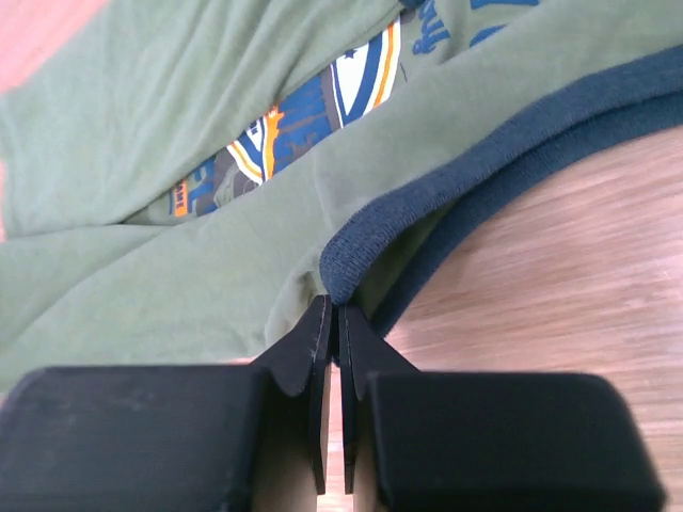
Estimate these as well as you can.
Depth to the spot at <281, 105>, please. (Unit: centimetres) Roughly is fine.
23 centimetres or so.

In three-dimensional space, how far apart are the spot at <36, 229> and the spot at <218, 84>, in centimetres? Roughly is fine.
About 25 centimetres apart.

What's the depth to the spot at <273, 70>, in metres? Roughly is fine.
0.24 metres.

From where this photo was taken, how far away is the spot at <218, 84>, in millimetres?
It's about 259 millimetres away.

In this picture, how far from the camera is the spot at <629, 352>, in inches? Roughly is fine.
Its depth is about 6 inches.

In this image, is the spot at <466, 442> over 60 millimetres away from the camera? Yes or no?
No.

